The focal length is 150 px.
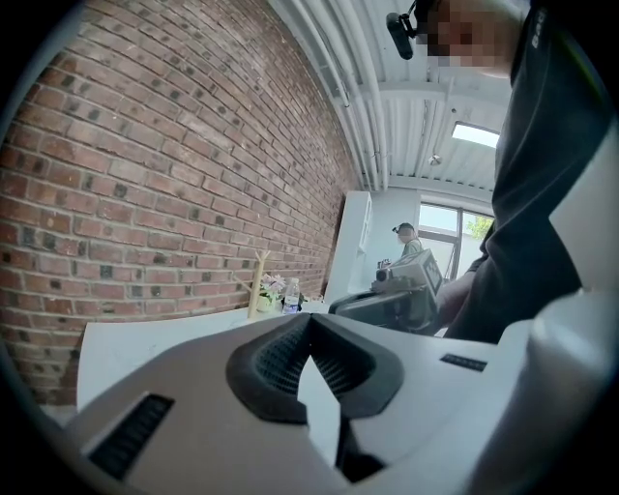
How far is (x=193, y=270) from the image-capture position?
469 millimetres

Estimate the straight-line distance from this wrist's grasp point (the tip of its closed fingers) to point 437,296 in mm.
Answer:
184

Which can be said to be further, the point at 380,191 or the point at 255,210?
the point at 380,191

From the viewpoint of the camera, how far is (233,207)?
580 millimetres

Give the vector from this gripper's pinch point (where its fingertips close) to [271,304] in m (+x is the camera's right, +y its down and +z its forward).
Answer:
(-0.209, 0.259, 0.609)

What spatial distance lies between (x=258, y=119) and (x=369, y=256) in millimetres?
2642

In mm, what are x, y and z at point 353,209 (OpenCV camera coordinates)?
(514, -414, 1655)

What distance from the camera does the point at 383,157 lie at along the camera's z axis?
1.723m

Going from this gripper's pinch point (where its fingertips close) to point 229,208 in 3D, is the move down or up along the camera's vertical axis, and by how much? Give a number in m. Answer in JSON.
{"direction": "up", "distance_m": 0.207}

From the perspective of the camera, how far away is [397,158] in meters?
2.146

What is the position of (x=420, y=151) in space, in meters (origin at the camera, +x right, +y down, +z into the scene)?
(1.789, -1.513, 1.793)

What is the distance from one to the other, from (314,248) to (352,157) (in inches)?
61.22

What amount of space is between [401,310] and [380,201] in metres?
3.046

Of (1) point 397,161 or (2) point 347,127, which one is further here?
(1) point 397,161

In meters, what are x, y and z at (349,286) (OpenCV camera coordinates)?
(0.444, 0.472, 1.562)

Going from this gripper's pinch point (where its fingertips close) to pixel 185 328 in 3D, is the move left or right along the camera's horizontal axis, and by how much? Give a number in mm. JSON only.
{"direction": "left", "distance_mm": 453}

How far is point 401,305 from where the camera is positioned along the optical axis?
15.6cm

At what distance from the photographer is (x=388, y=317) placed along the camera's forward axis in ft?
0.494

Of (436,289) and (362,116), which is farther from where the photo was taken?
(362,116)

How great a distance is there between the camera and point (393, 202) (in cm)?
265.3

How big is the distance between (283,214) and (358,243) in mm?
996

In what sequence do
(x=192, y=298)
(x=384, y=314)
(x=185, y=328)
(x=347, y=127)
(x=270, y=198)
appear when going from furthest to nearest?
(x=347, y=127) > (x=270, y=198) > (x=192, y=298) > (x=185, y=328) > (x=384, y=314)

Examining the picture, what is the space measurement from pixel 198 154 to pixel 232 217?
284 millimetres

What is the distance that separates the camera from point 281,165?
2.557ft

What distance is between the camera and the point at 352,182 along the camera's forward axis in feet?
6.850

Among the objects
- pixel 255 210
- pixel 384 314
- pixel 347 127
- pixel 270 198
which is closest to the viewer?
pixel 384 314

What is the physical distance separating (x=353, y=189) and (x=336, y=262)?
128.0cm
